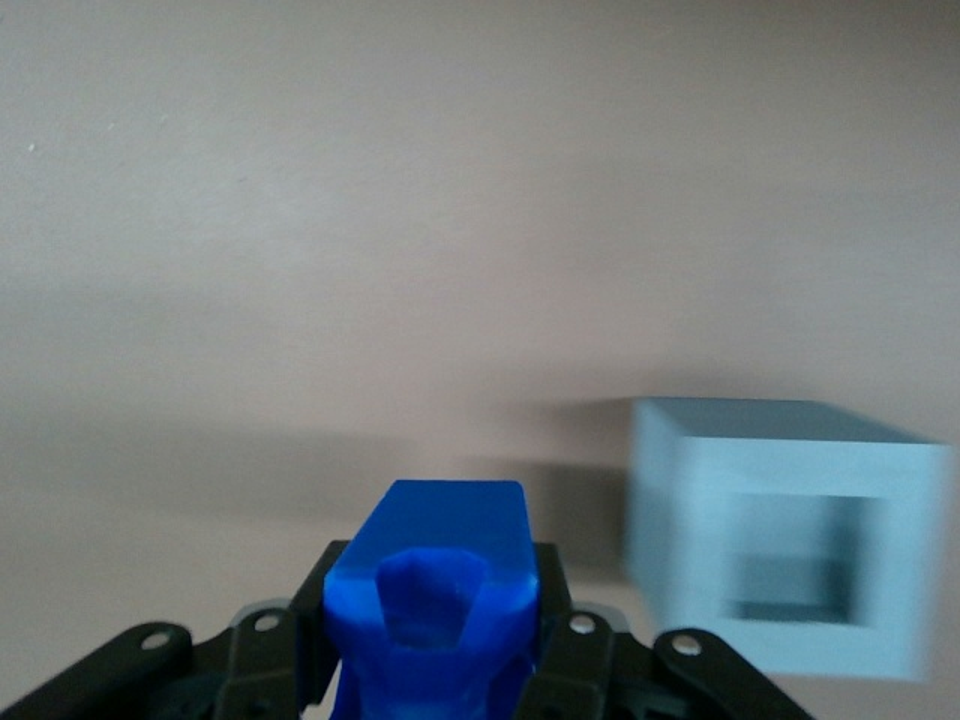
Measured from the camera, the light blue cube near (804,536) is 8.7 inches away.
